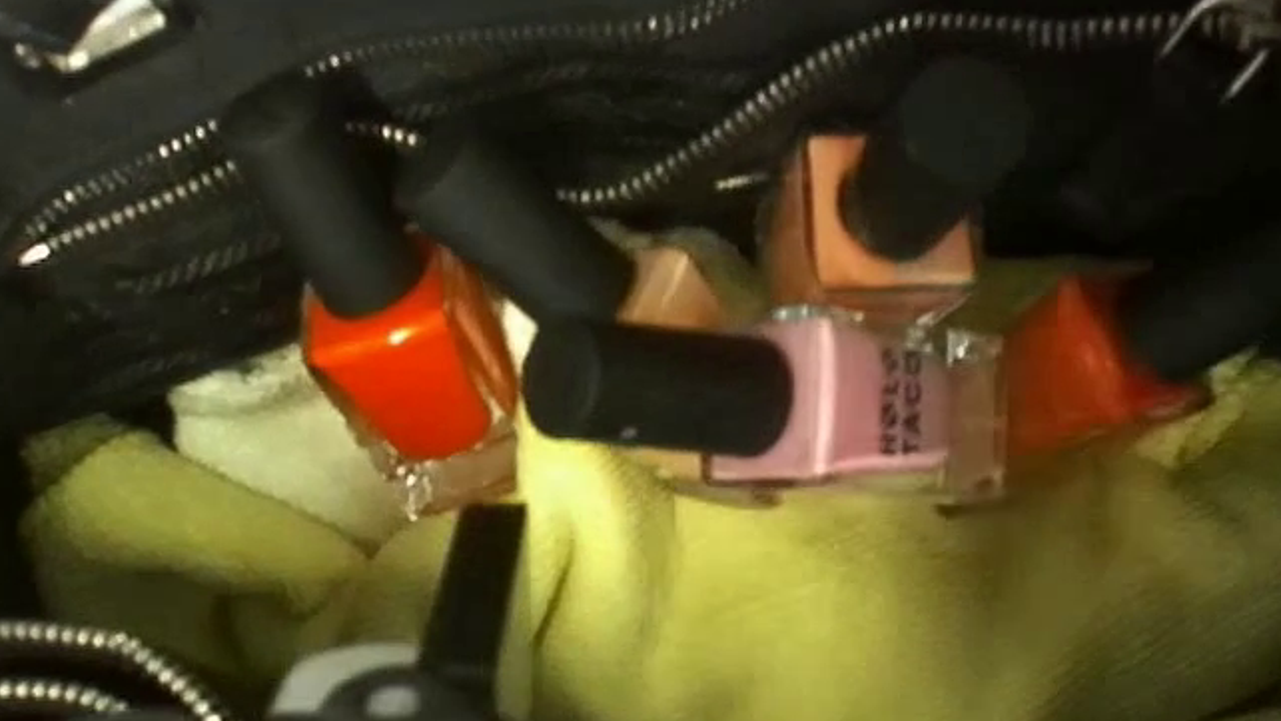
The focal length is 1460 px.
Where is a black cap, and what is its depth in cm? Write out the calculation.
Location: (948, 140)
Edge pixels: (886, 113), (984, 201)
Size in the image = √((984 - 886)² + (201 - 113)²) = 132 px
Actual size ≈ 1.7 cm
Distance from the camera = focal length · actual size / size in the image = 1460 · 1.7 / 132 = 18.8 cm
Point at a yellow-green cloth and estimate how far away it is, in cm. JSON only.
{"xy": [876, 666], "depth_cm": 24.3}
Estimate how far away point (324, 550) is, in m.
0.267
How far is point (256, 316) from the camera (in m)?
0.248
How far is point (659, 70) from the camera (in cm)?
21.4
